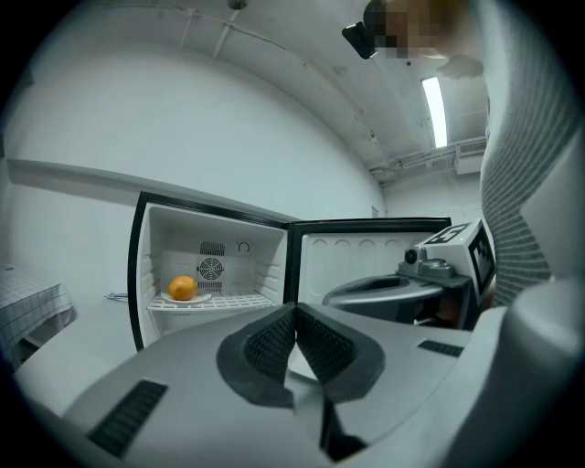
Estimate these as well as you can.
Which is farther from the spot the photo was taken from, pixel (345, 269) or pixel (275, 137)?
Pixel (275, 137)

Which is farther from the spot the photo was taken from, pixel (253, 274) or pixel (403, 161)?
Pixel (403, 161)

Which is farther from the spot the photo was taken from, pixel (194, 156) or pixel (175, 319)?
Pixel (194, 156)

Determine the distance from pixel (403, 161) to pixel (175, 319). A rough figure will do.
About 340 cm

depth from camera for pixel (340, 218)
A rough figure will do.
About 168 cm

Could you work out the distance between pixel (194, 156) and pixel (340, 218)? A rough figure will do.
About 161 cm

